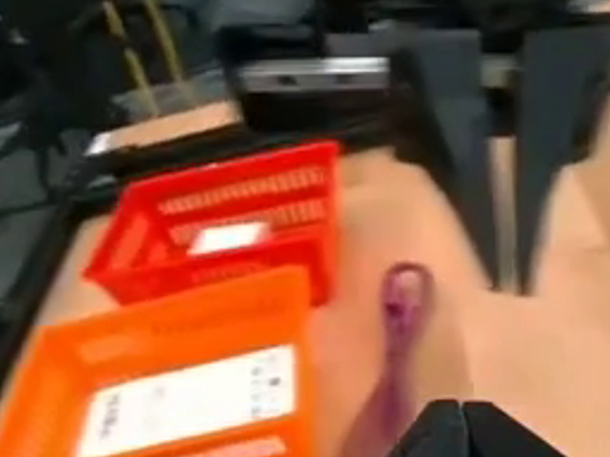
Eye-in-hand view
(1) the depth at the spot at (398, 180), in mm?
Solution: 571 millimetres
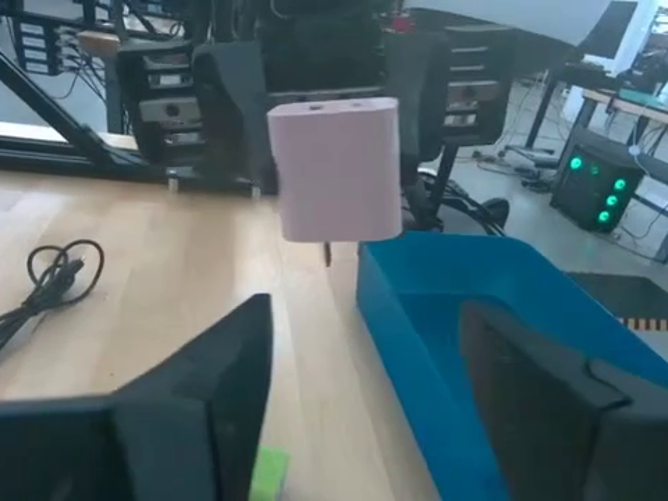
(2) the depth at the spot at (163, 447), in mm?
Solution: 48 millimetres
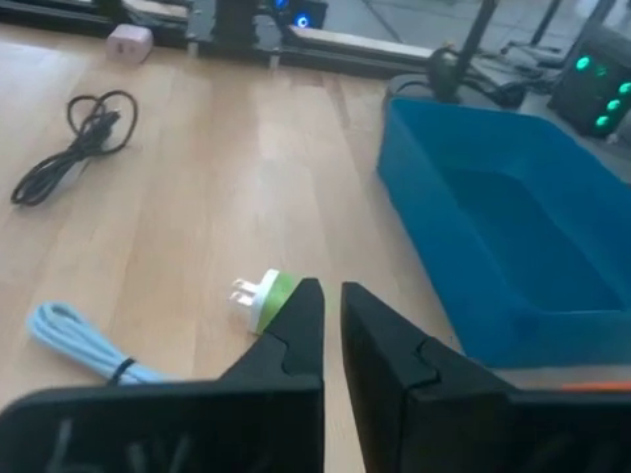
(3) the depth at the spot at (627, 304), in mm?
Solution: 347 millimetres
